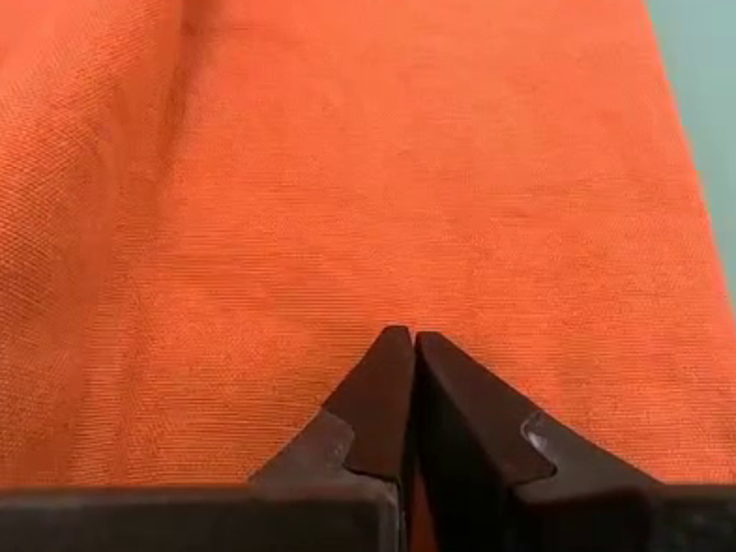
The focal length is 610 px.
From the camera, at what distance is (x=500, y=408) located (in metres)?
0.076

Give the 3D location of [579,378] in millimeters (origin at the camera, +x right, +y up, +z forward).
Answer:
(39, -19, 114)

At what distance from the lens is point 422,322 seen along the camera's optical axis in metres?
0.120

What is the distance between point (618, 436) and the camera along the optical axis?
11.0 cm

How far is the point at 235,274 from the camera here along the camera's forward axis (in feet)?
0.401

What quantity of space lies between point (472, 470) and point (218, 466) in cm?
5.5

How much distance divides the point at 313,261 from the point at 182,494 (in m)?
0.090

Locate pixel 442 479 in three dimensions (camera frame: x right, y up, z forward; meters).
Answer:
(0.010, -0.028, 0.086)

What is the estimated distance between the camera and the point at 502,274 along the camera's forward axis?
0.404 feet

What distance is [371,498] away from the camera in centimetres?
3.6

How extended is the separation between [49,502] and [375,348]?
0.066m

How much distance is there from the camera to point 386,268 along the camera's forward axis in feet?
0.407

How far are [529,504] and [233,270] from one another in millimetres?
82

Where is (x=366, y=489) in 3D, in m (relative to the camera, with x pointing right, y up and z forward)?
(0.000, -0.013, 0.037)

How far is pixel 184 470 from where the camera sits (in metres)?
0.108

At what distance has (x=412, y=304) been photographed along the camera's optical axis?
12.2 centimetres

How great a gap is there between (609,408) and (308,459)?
70 millimetres
